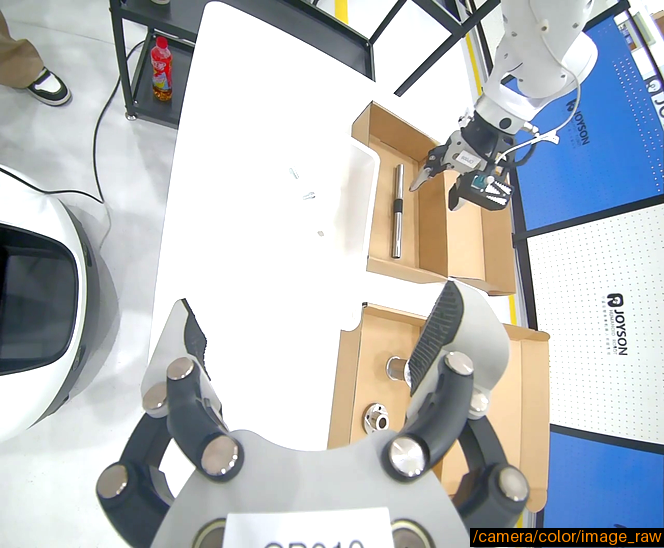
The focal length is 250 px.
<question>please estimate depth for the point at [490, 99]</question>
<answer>The depth is 13.0 inches.</answer>
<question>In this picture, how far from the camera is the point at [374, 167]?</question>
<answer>The camera is 15.5 inches from the point at [374, 167].</answer>
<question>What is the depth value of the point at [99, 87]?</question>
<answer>I'd estimate 32.8 inches.</answer>
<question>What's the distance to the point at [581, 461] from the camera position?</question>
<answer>Roughly 31.5 inches.</answer>
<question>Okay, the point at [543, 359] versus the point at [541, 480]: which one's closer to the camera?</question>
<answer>The point at [541, 480], by the look of it.</answer>
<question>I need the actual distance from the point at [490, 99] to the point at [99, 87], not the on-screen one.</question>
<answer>My estimate is 49.5 inches.</answer>
